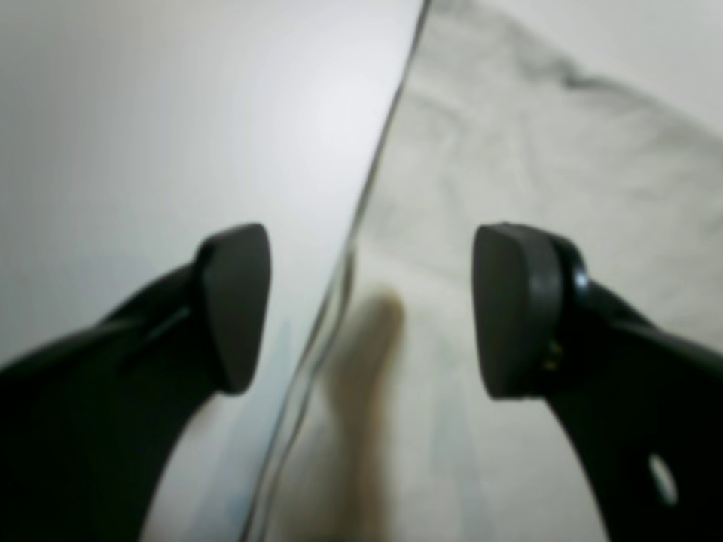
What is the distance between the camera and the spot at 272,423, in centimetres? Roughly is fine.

Maybe 16 centimetres.

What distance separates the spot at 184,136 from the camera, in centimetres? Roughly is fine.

I'd estimate 15 centimetres.

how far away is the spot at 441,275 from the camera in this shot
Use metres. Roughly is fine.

The depth is 0.17 metres.

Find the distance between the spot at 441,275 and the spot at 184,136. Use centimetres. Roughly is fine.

Just about 11 centimetres.

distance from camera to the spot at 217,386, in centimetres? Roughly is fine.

It's about 9 centimetres away.

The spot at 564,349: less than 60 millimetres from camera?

No

